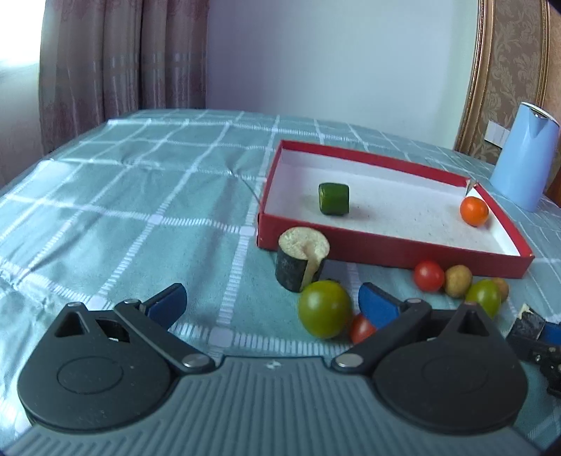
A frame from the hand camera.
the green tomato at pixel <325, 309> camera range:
5.4 in
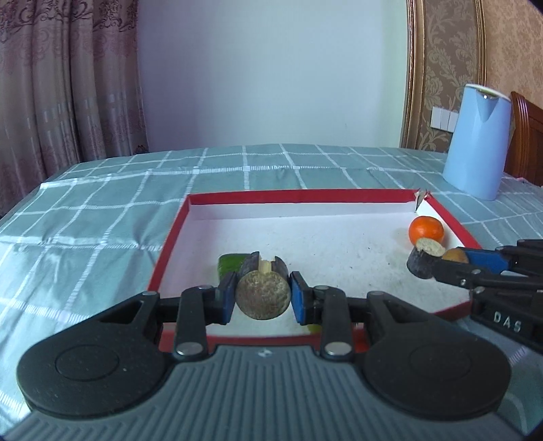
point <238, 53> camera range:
36.3 in
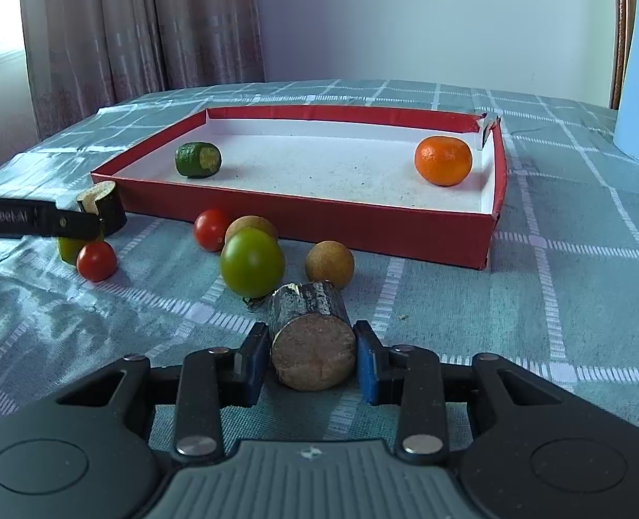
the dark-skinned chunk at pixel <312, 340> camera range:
4.9 in
